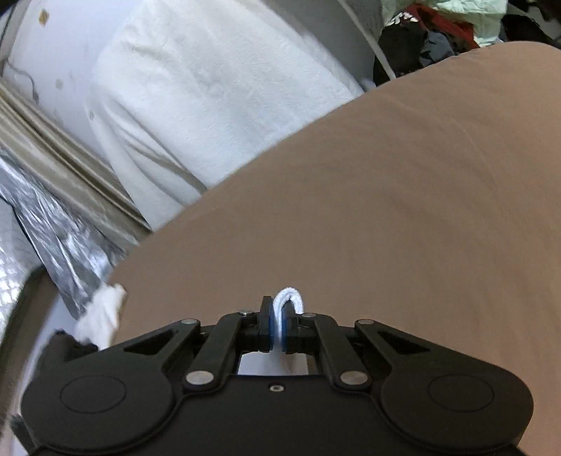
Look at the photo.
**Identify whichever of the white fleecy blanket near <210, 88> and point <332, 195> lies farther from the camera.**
The white fleecy blanket near <210, 88>

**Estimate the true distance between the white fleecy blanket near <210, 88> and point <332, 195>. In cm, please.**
48.2 cm

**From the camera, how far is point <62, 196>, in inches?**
36.1 in

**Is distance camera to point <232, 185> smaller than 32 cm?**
No

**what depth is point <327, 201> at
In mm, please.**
279 mm

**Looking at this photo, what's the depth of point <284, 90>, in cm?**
54.4 cm

